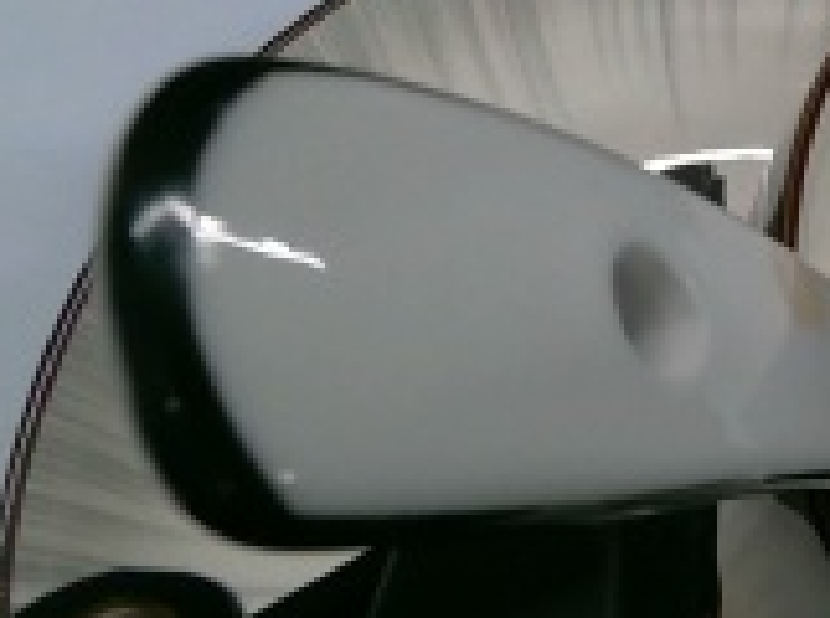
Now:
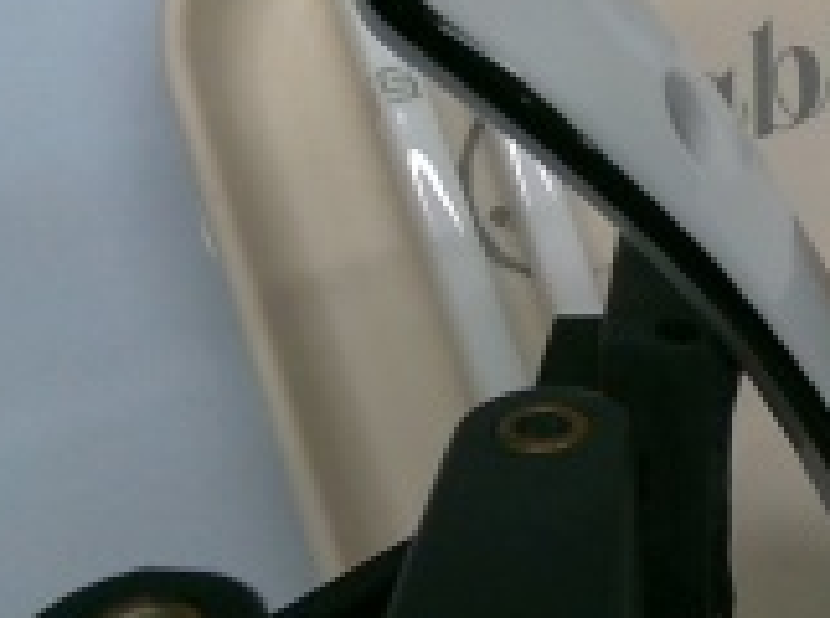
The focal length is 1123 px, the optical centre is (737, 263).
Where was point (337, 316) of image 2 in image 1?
out of view
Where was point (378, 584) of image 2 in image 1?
on the gripper
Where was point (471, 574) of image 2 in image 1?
on the gripper
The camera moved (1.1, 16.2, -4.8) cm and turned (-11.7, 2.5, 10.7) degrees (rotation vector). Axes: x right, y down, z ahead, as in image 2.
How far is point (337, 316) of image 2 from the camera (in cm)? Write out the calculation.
In image 1: out of view, so can't triangulate
Estimated depth ≈ 13.6 cm
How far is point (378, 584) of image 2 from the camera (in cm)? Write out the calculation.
In image 1: it moves with the camera, so can't triangulate
Estimated depth ≈ 7.0 cm
